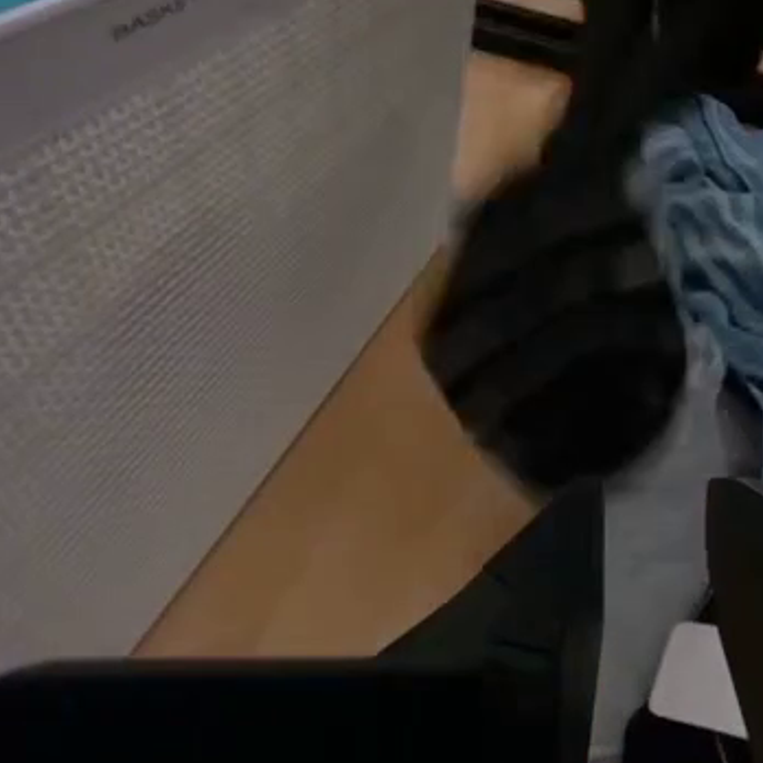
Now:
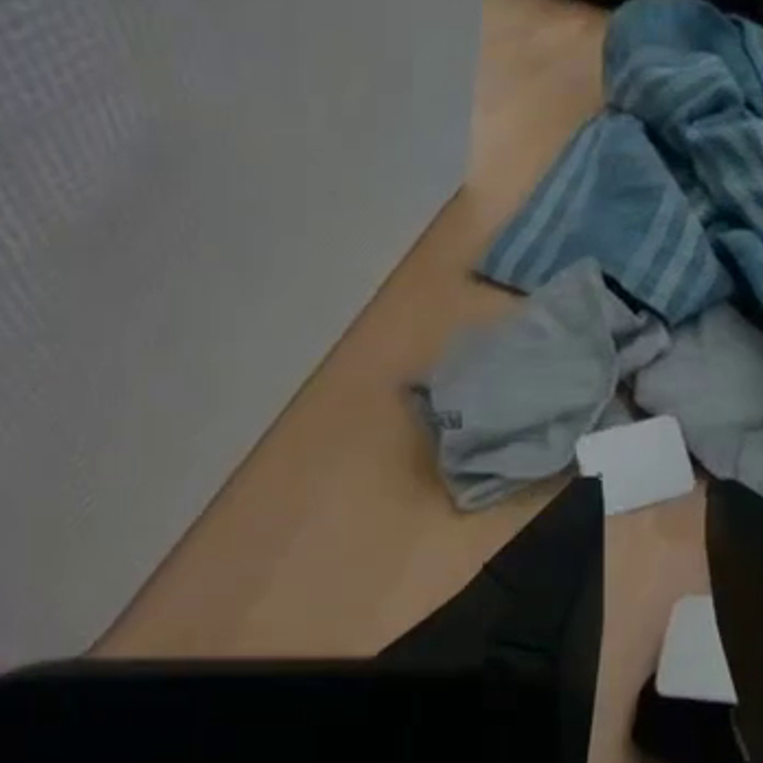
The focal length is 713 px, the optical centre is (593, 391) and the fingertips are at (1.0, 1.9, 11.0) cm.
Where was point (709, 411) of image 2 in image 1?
[675, 463]
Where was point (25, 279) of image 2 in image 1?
[73, 358]
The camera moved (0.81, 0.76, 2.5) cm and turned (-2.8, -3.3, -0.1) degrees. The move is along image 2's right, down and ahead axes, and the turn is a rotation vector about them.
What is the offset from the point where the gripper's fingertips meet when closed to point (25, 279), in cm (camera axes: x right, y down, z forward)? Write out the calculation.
Same point in image 1: (73, 358)
Lens distortion: small
With the camera's turn undone = (73, 358) rotated by (2.8, 3.3, 0.1) degrees = (132, 324)
Shift in x = 132 - 25 = 107 px
Pixels from centre = 132 - 593 = -461 px
Depth = (focal length * move right - pixels from centre * move ahead) / shift = (713 * 0.81 - (-461) * 2.5) / 107 = (577.53 - (-1152.5)) / 107 = 1730.03 / 107 = 16.2 cm
Right of the camera: about -13.1 cm
Down from the camera: about -2.6 cm
Offset = (right, down, depth) - fingertips = (-13.1, -2.6, 16.2) - (1.0, 1.9, 11.0) = (-14.1, -4.5, 5.2) cm
Is that point where the fingertips would close? no
